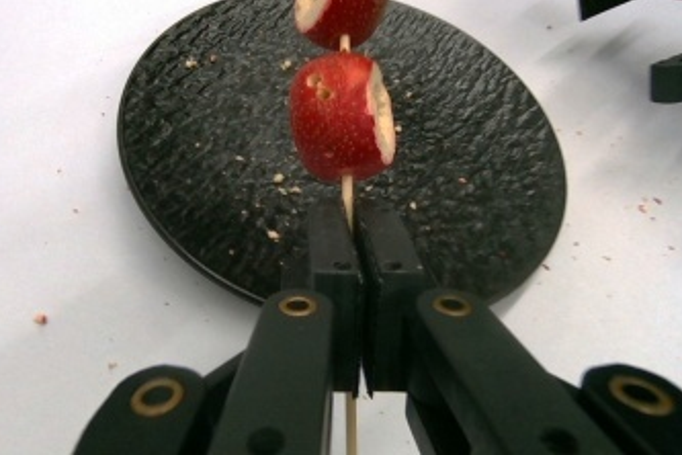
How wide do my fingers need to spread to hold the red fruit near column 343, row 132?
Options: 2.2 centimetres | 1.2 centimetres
2.2 centimetres
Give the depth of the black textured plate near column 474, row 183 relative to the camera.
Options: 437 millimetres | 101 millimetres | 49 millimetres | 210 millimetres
210 millimetres
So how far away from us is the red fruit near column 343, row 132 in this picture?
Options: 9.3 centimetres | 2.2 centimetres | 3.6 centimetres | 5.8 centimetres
9.3 centimetres
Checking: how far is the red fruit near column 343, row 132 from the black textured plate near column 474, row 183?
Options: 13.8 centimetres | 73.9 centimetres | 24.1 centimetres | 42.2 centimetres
13.8 centimetres
